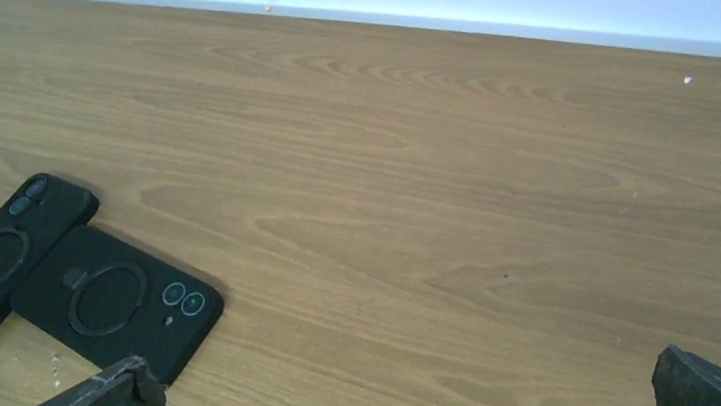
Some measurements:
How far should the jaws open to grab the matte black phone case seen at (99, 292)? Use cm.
I'd say 7.5 cm.
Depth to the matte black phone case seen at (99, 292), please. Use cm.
35.2 cm, roughly.
